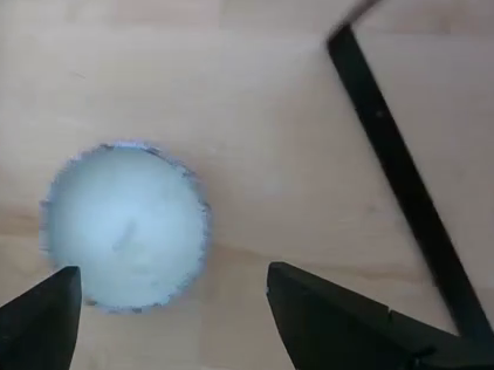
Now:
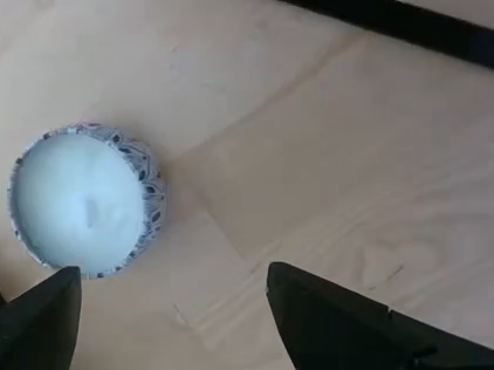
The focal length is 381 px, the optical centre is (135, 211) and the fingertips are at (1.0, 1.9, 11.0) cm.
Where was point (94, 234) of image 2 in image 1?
[113, 259]
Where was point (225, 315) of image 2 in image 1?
out of view
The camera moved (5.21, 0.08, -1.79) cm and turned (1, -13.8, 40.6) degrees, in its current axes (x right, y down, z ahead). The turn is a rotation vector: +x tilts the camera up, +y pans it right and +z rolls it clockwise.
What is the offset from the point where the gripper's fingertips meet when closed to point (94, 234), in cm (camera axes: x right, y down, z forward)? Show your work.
Same point in image 1: (113, 259)
Lens distortion: small
Without the rotation = (113, 259) rotated by (-1, 13.8, -40.6) degrees = (238, 237)
Disparity in x = 238 - 94 = 144 px
Pixels from centre = 238 - 135 = 103 px
Depth = (focal length · move right - pixels from centre · move ahead) / disparity = (381 · 5.21 - 103 · (-1.79)) / 144 = (1985.01 - (-184.37)) / 144 = 2169.38 / 144 = 15.1 cm
Right of the camera = (x - centre x) · depth / focal length = (94 - 135) · 15.1 / 381 = -1.6 cm
Down from the camera = (y - centre y) · depth / focal length = (234 - 211) · 15.1 / 381 = 0.9 cm
Offset = (right, down, depth) - fingertips = (-1.6, 0.9, 15.1) - (1.0, 1.9, 11.0) = (-2.6, -1.0, 4.1) cm
Would the fingertips close on that exact spot? no
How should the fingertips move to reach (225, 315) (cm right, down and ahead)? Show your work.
Same point in image 1: out of view, so can't triangulate
Depth ≈ 17.3 cm
Right of the camera = (x - centre x) · depth / focal length = (225 - 135) · 17.3 / 381 = 4.1 cm
Down from the camera = (y - centre y) · depth / focal length = (315 - 211) · 17.3 / 381 = 4.7 cm
Offset = (right, down, depth) - fingertips = (4.1, 4.7, 17.3) - (1.0, 1.9, 11.0) = (3.1, 2.8, 6.3) cm
Would the fingertips close on that exact spot? no
